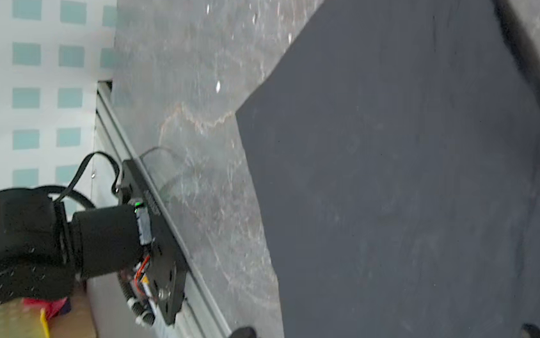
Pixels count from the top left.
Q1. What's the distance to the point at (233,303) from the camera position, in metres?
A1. About 0.349 m.

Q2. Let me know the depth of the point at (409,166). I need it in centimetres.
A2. 17.2 cm, roughly.

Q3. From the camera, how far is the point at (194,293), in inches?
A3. About 16.6 in from the camera.

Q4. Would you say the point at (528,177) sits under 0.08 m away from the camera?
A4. No

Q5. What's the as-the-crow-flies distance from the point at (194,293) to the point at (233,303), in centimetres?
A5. roughly 8.2 cm

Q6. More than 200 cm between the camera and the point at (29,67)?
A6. No

